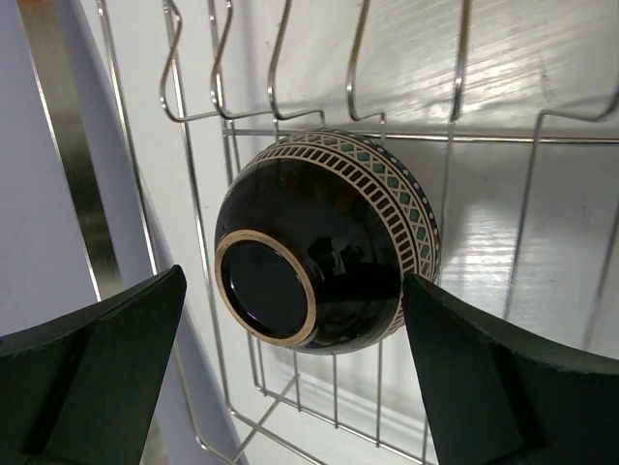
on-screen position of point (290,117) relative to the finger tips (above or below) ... Above.
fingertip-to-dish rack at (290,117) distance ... 4.7 inches.
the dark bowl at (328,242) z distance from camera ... 5.7 inches.
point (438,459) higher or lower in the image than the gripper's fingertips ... Lower.
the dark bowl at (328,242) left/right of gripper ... Right.
